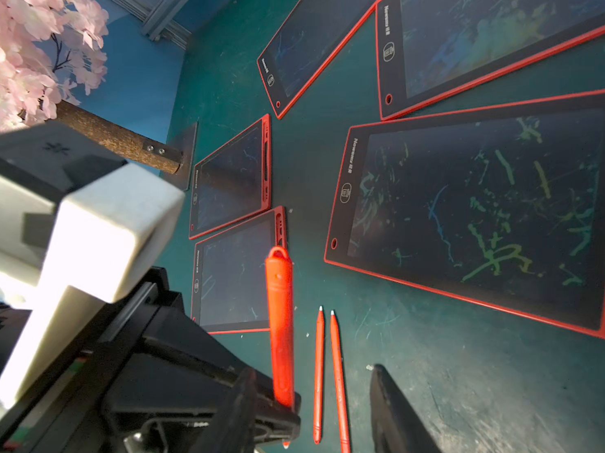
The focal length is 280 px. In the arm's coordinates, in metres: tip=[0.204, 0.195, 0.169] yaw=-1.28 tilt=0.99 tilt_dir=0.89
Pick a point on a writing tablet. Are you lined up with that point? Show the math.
Writing tablet: at (499, 206)
Spot straight below the gripper: (446, 351)
Error right in the image ≈ 0.050 m
Error up in the image ≈ 0.096 m
Image right, in the arm's axes = (cos(yaw), sin(yaw)) = (cos(-1.28), sin(-1.28)) = (0.287, -0.958)
Image up, in the arm's axes = (-sin(yaw), cos(yaw)) = (0.958, 0.287)
Move = error right · image right + error up · image up = 0.050 · (0.287, -0.958) + 0.096 · (0.958, 0.287) = (0.106, -0.020) m
New position = tip + move = (0.204, 0.195) + (0.106, -0.020) = (0.310, 0.175) m
Distance to move = √(0.106² + (-0.020)²) = 0.108 m
Lined up (within 0.02 m)? 0.108 ≥ 0.02, so no
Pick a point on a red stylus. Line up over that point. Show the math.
Red stylus: at (321, 324)
Spot straight below the gripper: (446, 351)
Error right in the image ≈ -0.119 m
Error up in the image ≈ 0.018 m
Image right, in the arm's axes = (cos(yaw), sin(yaw)) = (cos(-1.28), sin(-1.28)) = (0.287, -0.958)
Image up, in the arm's axes = (-sin(yaw), cos(yaw)) = (0.958, 0.287)
Move = error right · image right + error up · image up = -0.119 · (0.287, -0.958) + 0.018 · (0.958, 0.287) = (-0.017, 0.119) m
New position = tip + move = (0.204, 0.195) + (-0.017, 0.119) = (0.187, 0.314) m
Distance to move = √((-0.017)² + 0.119²) = 0.120 m
Lined up already (within 0.02 m)? 0.120 ≥ 0.02, so no
